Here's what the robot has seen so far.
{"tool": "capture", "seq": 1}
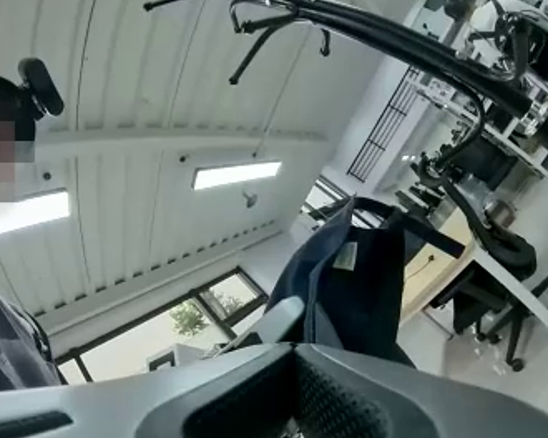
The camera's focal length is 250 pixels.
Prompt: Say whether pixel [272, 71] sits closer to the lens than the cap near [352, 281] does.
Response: Nope.

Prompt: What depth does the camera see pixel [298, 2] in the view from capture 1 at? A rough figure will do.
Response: 0.3 m.

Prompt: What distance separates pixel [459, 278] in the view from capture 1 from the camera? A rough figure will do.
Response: 1.0 m.

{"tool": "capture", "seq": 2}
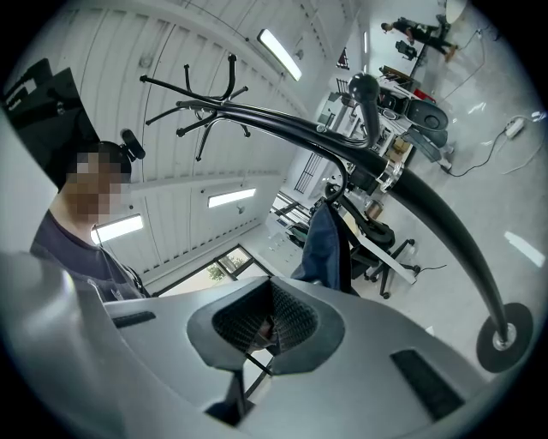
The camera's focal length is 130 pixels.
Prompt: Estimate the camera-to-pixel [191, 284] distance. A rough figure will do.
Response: 2.5 m.

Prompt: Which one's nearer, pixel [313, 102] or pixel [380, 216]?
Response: Pixel [380, 216].

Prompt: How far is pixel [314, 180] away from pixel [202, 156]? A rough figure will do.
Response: 4.2 m.

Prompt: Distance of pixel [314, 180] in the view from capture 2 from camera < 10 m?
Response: Yep.

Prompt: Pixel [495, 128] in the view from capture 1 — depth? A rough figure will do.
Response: 2.2 m.

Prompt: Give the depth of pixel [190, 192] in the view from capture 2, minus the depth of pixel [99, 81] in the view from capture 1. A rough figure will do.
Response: 0.6 m.

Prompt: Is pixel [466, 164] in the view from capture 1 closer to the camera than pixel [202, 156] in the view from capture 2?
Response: Nope.

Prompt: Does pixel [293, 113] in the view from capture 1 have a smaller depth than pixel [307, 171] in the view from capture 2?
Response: Yep.

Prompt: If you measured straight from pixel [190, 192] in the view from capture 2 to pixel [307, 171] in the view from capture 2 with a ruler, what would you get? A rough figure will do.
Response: 4.4 m.

